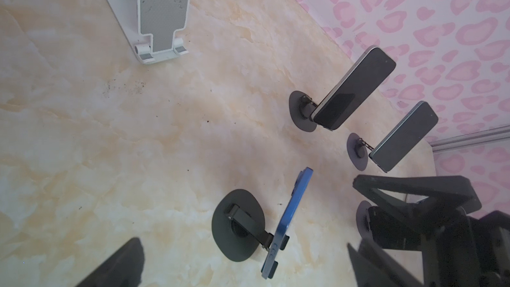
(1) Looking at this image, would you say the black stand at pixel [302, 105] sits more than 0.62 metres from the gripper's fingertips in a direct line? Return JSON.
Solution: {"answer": false}
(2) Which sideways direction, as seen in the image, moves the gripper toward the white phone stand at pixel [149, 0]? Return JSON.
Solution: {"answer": "left"}
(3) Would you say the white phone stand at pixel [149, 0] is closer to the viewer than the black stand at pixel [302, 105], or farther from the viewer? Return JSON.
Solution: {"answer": "closer"}
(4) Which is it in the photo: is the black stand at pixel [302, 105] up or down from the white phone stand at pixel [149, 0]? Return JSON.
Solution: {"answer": "down"}
